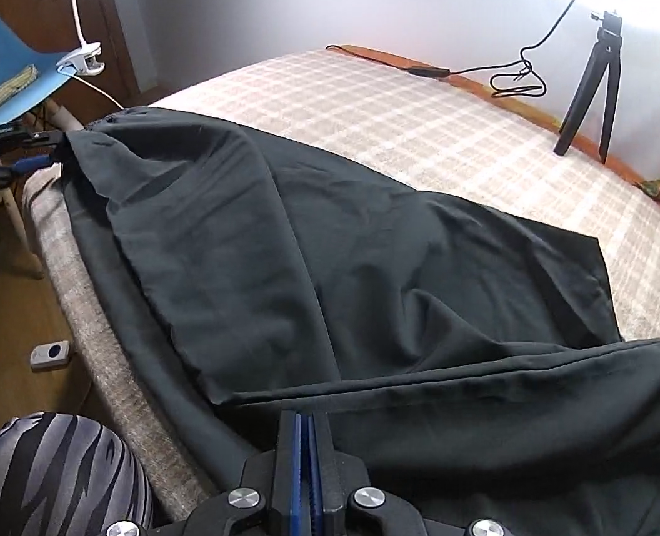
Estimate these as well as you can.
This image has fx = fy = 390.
Estimate the distance that separates the tripod at (591, 94) and the pants at (292, 261). A rough figure will do.
Answer: roughly 42 centimetres
How much distance separates the camera from the pants at (292, 261)? A rough figure will do.
Answer: Around 26 centimetres.
please estimate depth for the spot at (294, 441)
A rough figure will do.
Answer: It's 10 centimetres away.
Estimate, in the real 3D scene, the distance from the spot at (307, 295) to the blanket at (386, 105). A rough figure will do.
Answer: About 33 centimetres, straight-line.
What distance is the spot at (299, 212) from the camera at? A rough figure will do.
Answer: I'd say 31 centimetres.
Depth reading at the spot at (297, 512)? A rough figure will do.
Answer: About 7 centimetres.
Work out how far the spot at (299, 212) is from the spot at (294, 441). A rough figure will do.
Answer: It comes to 23 centimetres.
depth check: the tripod at (591, 94) vs the spot at (307, 295), which is farther
Answer: Probably the tripod at (591, 94).
